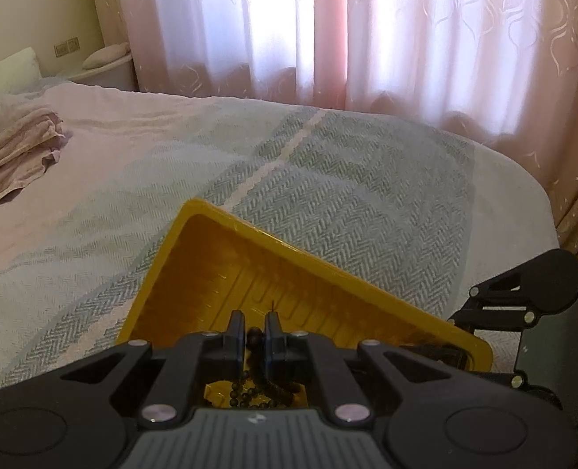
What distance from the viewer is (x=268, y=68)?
4.179 ft

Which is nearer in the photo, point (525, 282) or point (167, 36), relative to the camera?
point (525, 282)

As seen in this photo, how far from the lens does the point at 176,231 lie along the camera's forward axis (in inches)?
10.10

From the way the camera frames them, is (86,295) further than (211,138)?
No

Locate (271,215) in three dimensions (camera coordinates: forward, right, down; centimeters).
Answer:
(44.3, -2.3, -2.6)

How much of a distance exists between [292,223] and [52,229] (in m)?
0.407

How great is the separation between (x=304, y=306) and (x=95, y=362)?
0.717 ft

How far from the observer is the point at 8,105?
54.2 centimetres

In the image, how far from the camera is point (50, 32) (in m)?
1.251

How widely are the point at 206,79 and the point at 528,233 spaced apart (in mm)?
1496

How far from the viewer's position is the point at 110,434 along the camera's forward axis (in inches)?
1.84

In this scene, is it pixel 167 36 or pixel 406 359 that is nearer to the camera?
pixel 406 359

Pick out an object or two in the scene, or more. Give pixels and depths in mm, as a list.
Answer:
- bed (97, 206): 491 mm

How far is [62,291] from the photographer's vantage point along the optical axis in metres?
0.356

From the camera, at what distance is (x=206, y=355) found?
9.1 cm

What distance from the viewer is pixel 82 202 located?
0.505 metres

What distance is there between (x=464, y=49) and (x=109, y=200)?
1098 mm

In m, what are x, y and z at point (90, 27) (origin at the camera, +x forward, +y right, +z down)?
(1.476, -1.195, -1.314)
